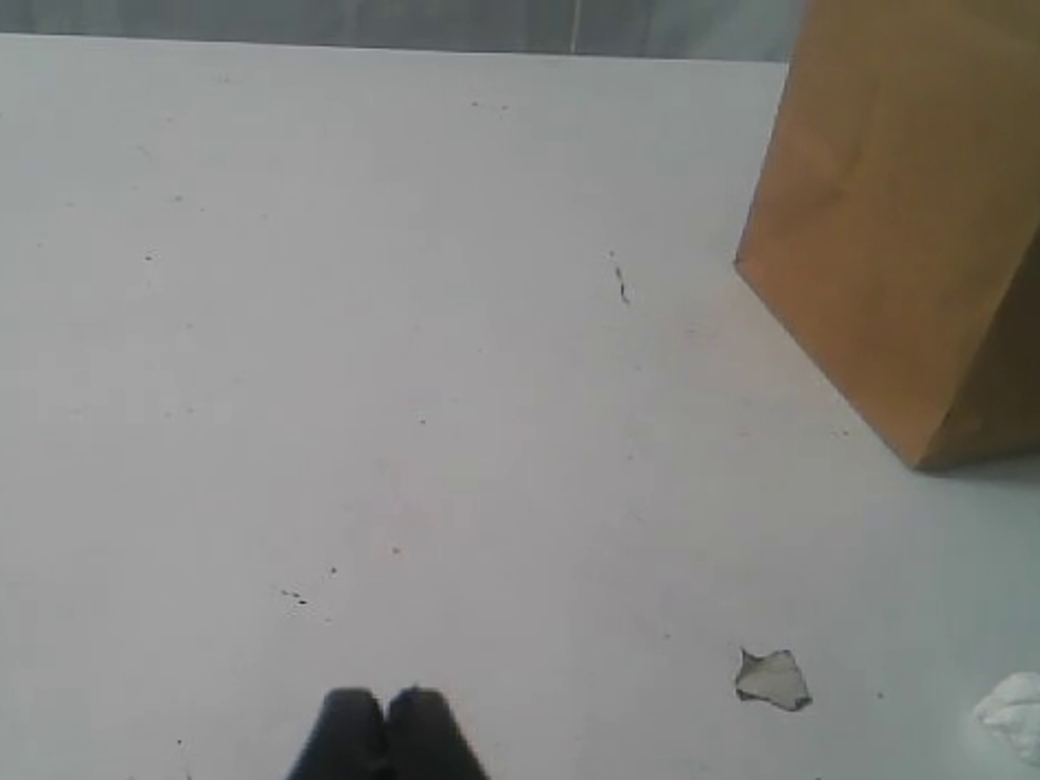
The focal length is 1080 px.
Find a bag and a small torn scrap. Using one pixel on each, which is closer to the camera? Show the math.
Bag: at (908, 243), depth ~ 35.8 cm
Small torn scrap: at (772, 677), depth ~ 30.8 cm
Comparison: 30.8 < 35.8
Closer to the camera: small torn scrap
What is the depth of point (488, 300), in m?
0.46
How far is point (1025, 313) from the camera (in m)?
0.33
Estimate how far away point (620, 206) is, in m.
0.53
